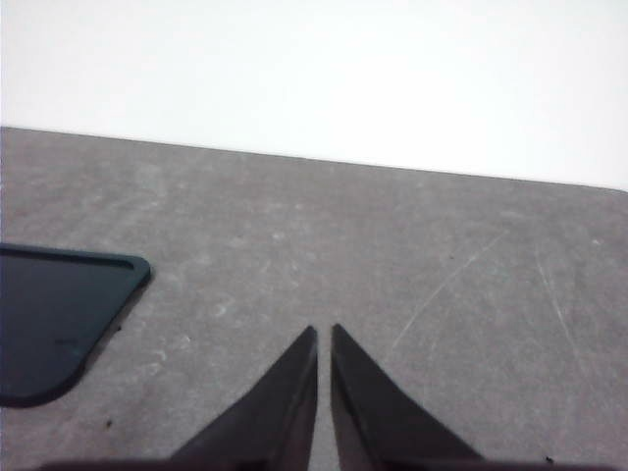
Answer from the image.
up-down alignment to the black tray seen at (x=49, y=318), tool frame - Down by 0.102 m.
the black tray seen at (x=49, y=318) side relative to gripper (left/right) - Left.
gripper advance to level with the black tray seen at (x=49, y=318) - 0.175 m.
